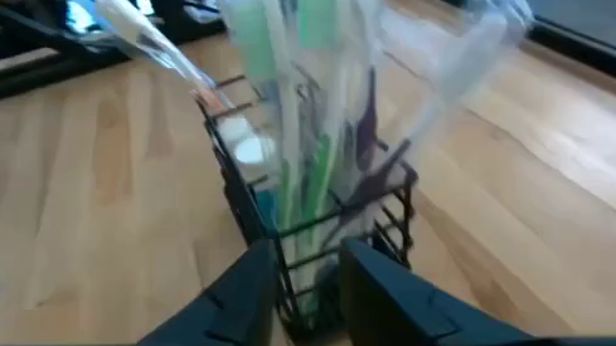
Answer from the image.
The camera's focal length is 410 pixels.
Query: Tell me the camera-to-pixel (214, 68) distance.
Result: 529 millimeters
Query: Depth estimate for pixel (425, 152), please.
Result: 351 millimeters
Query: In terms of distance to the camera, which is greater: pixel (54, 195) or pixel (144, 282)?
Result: pixel (54, 195)
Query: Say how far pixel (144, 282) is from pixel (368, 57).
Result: 221 millimeters
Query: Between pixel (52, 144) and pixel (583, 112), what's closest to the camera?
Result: pixel (583, 112)
